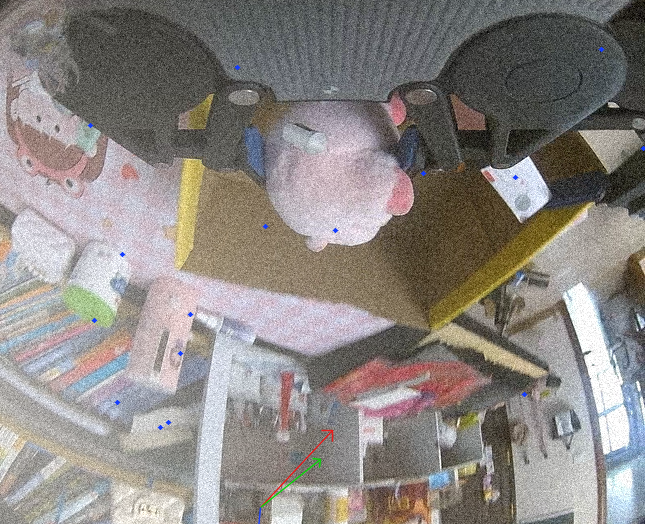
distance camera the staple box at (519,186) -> roughly 15.4 centimetres
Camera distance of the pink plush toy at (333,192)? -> roughly 11.0 centimetres
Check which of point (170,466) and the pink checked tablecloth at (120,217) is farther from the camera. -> point (170,466)
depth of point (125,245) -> roughly 36.1 centimetres
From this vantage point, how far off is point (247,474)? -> roughly 64.7 centimetres
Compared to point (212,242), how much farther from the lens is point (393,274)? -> roughly 6.8 centimetres
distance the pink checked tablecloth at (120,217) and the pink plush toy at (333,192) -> roughly 34.9 centimetres
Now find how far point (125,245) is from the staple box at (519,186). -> roughly 46.3 centimetres
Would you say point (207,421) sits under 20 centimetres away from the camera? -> no
